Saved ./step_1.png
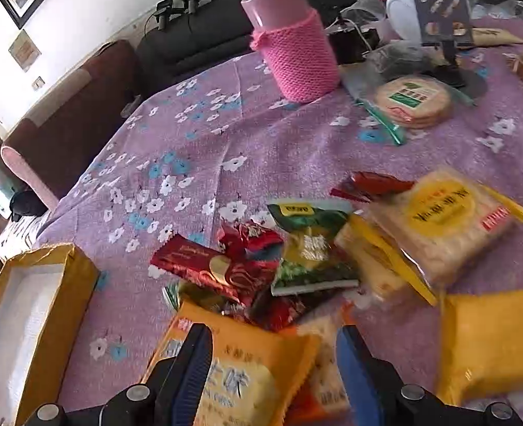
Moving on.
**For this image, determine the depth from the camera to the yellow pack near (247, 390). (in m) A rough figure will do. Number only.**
0.13

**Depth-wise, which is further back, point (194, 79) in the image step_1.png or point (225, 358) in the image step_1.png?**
point (194, 79) in the image step_1.png

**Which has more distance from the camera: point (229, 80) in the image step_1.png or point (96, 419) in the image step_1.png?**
point (229, 80) in the image step_1.png

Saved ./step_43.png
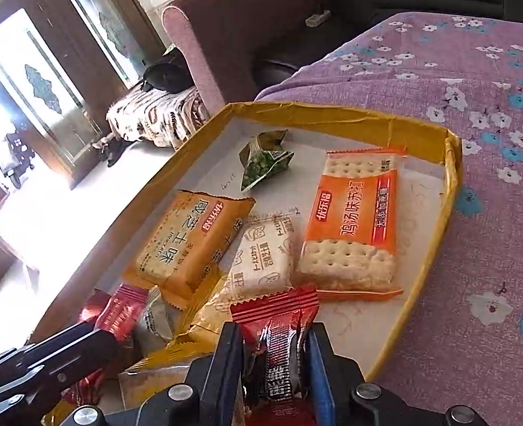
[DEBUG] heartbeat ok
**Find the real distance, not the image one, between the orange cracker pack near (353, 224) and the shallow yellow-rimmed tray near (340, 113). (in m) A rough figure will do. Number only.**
0.11

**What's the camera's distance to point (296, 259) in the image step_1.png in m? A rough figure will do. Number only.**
0.18

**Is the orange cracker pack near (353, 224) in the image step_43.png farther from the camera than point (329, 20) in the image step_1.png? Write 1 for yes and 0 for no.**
0

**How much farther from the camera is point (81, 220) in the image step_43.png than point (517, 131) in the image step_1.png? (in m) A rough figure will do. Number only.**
1.95

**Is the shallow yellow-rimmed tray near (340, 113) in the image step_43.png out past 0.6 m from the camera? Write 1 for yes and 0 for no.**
0

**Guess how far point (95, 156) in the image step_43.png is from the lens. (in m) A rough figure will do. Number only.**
2.78

